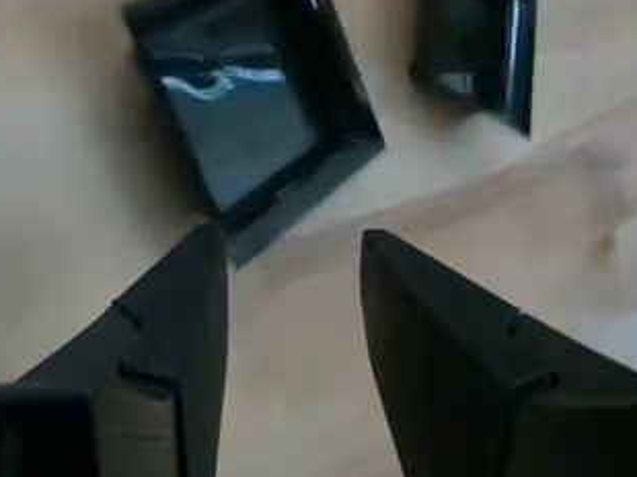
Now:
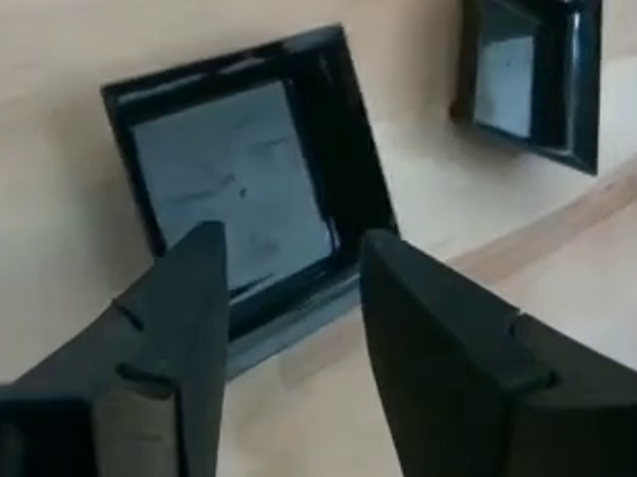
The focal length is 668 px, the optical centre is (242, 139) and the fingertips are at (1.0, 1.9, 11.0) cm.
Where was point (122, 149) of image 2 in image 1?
[139, 45]
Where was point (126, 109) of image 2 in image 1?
[143, 21]
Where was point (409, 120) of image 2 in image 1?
[376, 74]
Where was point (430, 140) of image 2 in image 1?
[393, 93]
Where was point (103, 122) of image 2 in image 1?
[118, 25]
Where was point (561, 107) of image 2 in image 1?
[502, 80]
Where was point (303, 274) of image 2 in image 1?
[285, 172]
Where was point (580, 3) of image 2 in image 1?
out of view
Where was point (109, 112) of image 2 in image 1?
[128, 19]
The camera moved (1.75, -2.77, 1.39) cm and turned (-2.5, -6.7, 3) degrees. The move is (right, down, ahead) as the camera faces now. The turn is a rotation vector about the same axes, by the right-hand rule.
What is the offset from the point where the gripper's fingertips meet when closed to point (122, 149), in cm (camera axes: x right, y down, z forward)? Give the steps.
Same point in image 1: (139, 45)
Lens distortion: small
With the camera's turn undone = (139, 45) rotated by (2.5, 6.7, -3) degrees = (212, 20)
Disparity in y = 20 - 149 = -129 px
Pixels from centre = 20 - 139 = -119 px
Depth = (focal length * move down - pixels from centre * move ahead) / disparity = (668 * (-2.77) - (-119) * 1.39) / (-129) = (-1850.36 - (-165.41)) / (-129) = -1684.95 / (-129) = 13.1 cm
Right of the camera = (x - centre x) * depth / focal length = (122 - 242) * 13.1 / 668 = -2.4 cm
Down from the camera = (y - centre y) * depth / focal length = (149 - 139) * 13.1 / 668 = 0.2 cm
From the fingertips = (right, down, depth) - fingertips = (-2.4, 0.2, 13.1) - (1.0, 1.9, 11.0) = (-3.4, -1.7, 2.1) cm
If I closed now, would that point be between the fingertips? no
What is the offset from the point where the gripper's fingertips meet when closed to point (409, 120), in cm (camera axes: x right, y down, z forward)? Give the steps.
Same point in image 1: (376, 74)
Lens distortion: small
With the camera's turn undone = (376, 74) rotated by (2.5, 6.7, -3) degrees = (456, 33)
Disparity in y = 33 - 120 = -87 px
Pixels from centre = 33 - 139 = -106 px
Depth = (focal length * move down - pixels from centre * move ahead) / disparity = (668 * (-2.77) - (-106) * 1.39) / (-87) = (-1850.36 - (-147.34)) / (-87) = -1703.02 / (-87) = 19.6 cm
Right of the camera = (x - centre x) * depth / focal length = (409 - 242) * 19.6 / 668 = 4.9 cm
Down from the camera = (y - centre y) * depth / focal length = (120 - 139) * 19.6 / 668 = -0.6 cm
From the fingertips = (right, down, depth) - fingertips = (4.9, -0.6, 19.6) - (1.0, 1.9, 11.0) = (3.9, -2.5, 8.6) cm
If I closed now, would that point be between the fingertips? no
